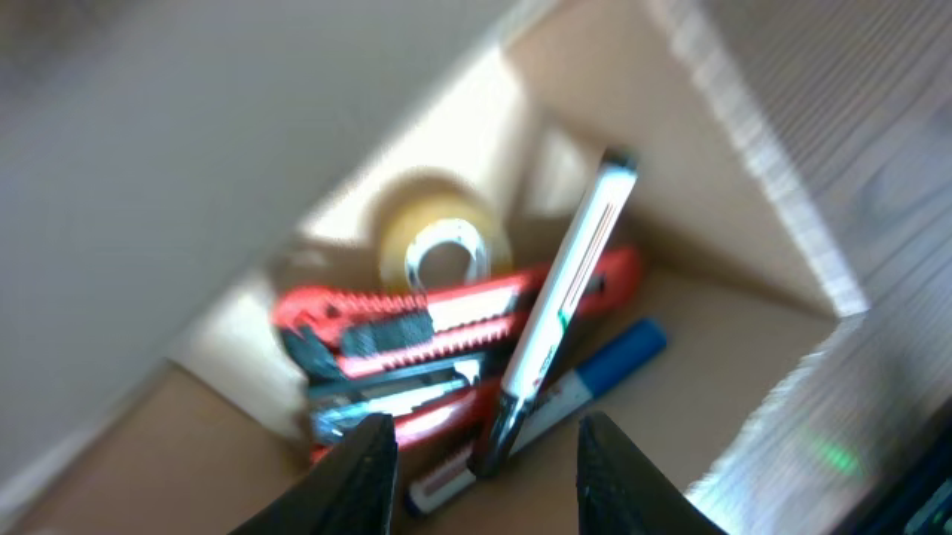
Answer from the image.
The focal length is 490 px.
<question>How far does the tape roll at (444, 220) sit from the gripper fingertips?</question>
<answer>Roughly 11.6 centimeters.</answer>
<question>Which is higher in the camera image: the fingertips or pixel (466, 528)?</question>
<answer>The fingertips.</answer>
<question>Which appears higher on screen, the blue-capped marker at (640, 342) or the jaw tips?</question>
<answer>The blue-capped marker at (640, 342).</answer>
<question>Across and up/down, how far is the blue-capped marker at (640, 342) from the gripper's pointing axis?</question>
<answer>6.8 centimeters to the right / 4.4 centimeters down.</answer>
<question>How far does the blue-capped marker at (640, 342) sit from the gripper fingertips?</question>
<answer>Roughly 12.5 centimeters.</answer>
